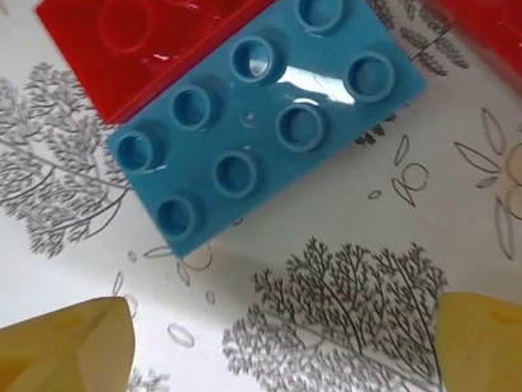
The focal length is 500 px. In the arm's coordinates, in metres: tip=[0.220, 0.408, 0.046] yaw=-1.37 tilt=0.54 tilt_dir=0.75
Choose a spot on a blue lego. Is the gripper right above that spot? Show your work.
Blue lego: pixel (262, 98)
Spot straight below the gripper: (315, 279)
Offset right in the picture ~ -0.005 m
Offset up in the picture ~ 0.042 m
Picture right, in the arm's axes = (cos(yaw), sin(yaw)) = (cos(-1.37), sin(-1.37)) = (0.199, -0.980)
Picture up, in the arm's axes = (-sin(yaw), cos(yaw)) = (0.980, 0.199)
Move = offset right * picture right + offset up * picture up = -0.005 * (0.199, -0.980) + 0.042 * (0.980, 0.199) = (0.040, 0.013) m
New position = tip + move = (0.220, 0.408) + (0.040, 0.013) = (0.260, 0.421) m
Length of the move = sqrt(0.040**2 + 0.013**2) = 0.042 m
Lined up (within 0.02 m)? 0.042 >= 0.02, so no
